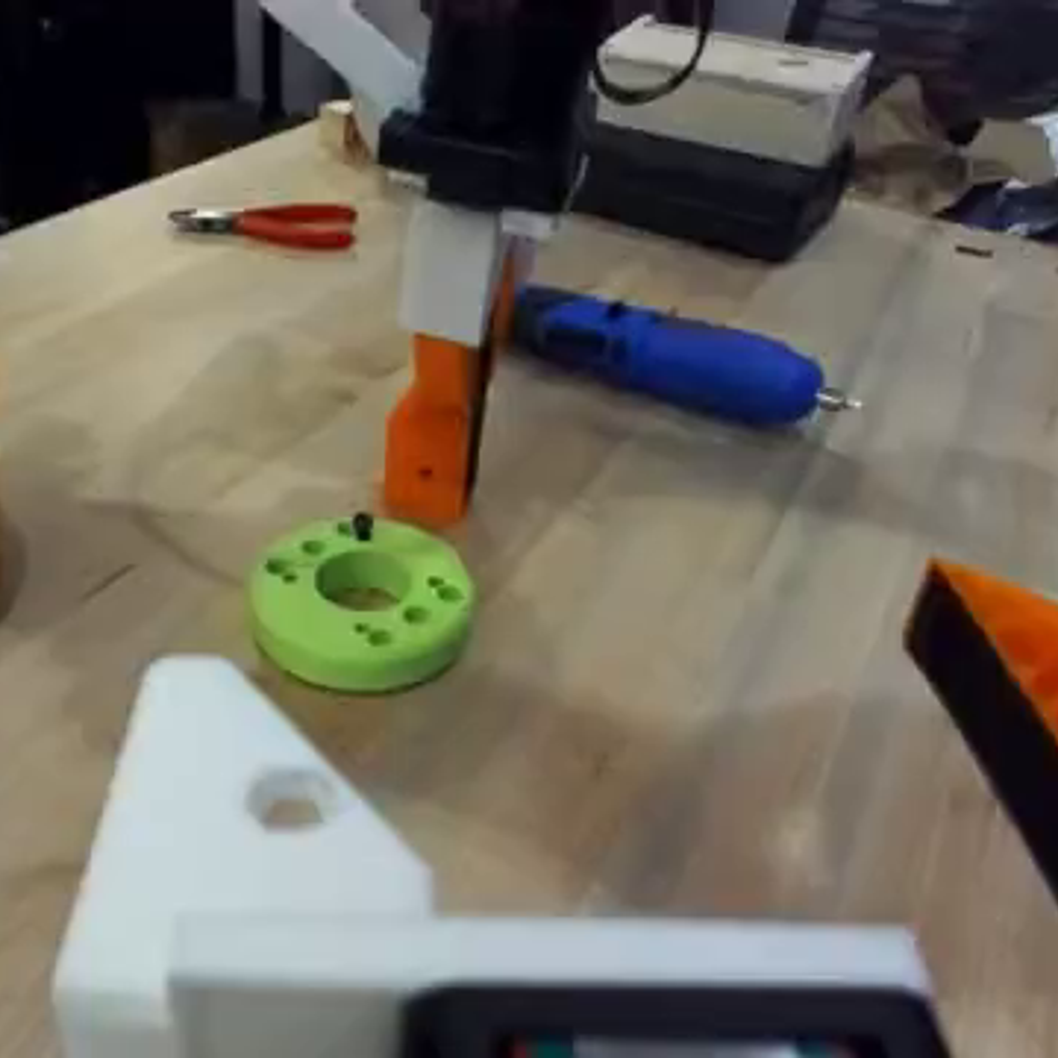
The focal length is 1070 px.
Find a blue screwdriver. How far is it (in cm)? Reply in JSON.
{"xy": [730, 371], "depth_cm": 56.2}
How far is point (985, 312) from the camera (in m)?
0.730
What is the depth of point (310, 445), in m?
0.539
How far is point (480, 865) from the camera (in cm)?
34.3
